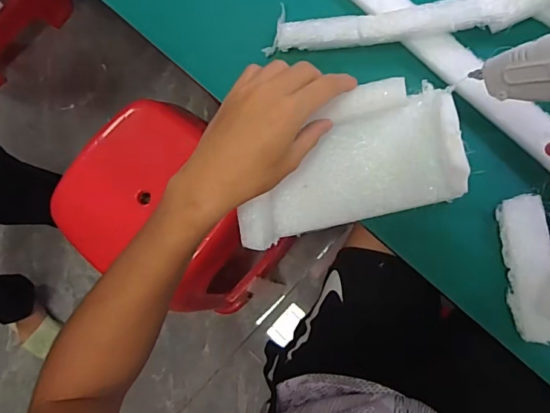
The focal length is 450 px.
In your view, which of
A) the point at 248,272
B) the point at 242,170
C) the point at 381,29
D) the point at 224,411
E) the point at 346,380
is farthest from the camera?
the point at 224,411

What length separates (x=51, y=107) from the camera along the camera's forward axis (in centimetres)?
139.1

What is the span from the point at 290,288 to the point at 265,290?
7.0 centimetres

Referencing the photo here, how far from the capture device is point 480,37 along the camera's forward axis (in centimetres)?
41.3

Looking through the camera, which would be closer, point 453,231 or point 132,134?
point 453,231

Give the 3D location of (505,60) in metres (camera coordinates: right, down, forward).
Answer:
(0.150, -0.095, 0.282)

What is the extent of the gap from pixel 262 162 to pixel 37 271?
1.251 m

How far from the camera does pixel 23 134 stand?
4.407ft

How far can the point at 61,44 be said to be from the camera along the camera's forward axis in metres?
1.409

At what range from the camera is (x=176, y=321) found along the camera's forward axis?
122.1 centimetres

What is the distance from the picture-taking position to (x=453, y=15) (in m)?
0.377

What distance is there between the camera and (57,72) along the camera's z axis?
1402mm

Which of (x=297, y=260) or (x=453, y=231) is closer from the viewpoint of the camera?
(x=453, y=231)

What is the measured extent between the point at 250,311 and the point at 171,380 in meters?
0.290

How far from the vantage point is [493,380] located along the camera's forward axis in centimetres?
52.0

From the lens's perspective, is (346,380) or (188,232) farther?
(346,380)

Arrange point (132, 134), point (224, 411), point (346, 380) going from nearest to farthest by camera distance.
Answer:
1. point (346, 380)
2. point (132, 134)
3. point (224, 411)

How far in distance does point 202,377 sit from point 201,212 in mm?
1021

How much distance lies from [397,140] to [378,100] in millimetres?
49

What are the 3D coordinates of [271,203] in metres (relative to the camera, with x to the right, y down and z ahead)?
(-0.002, -0.003, 0.415)

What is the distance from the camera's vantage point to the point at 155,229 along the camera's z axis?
340mm

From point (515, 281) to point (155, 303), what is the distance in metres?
0.306

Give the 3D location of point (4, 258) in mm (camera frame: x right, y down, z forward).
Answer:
(-808, 156, 1387)
